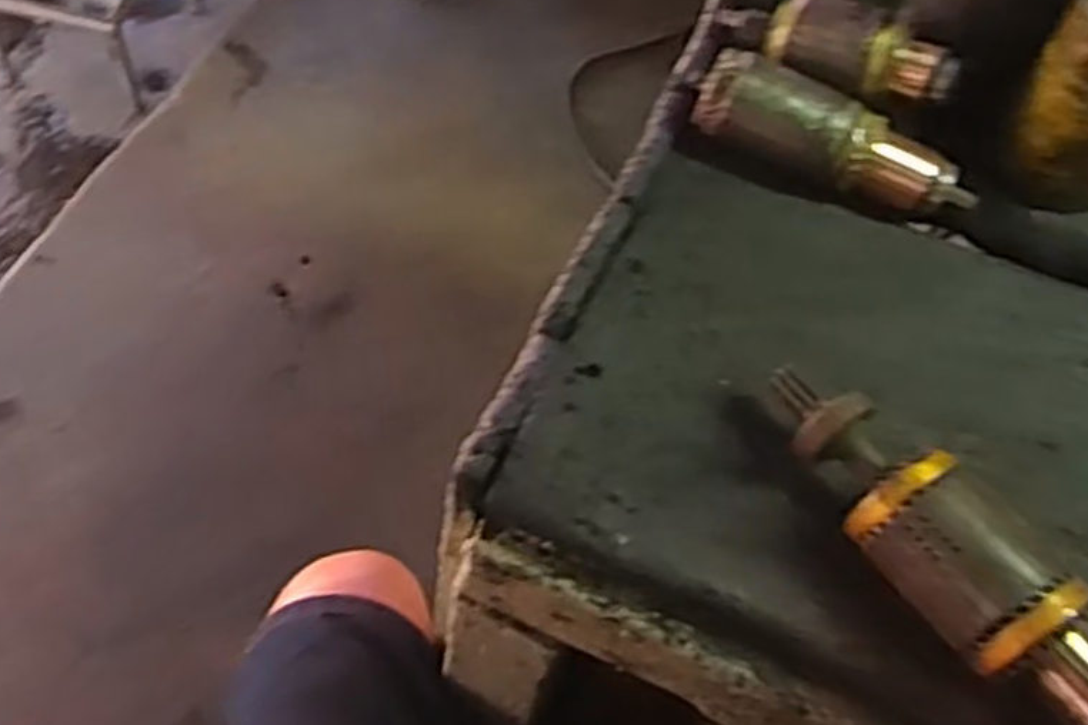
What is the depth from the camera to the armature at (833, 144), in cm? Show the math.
Edge pixels: (701, 81), (970, 207)
Real size parallel to the image plane ≈ 16.5 cm
Size in pixels = √((970 - 701)² + (207 - 81)²) = 297 px
Focal length ≈ 1060 px
Depth = focal length × real size / size in pixels = 1060 × 16.5 / 297 = 58.9 cm
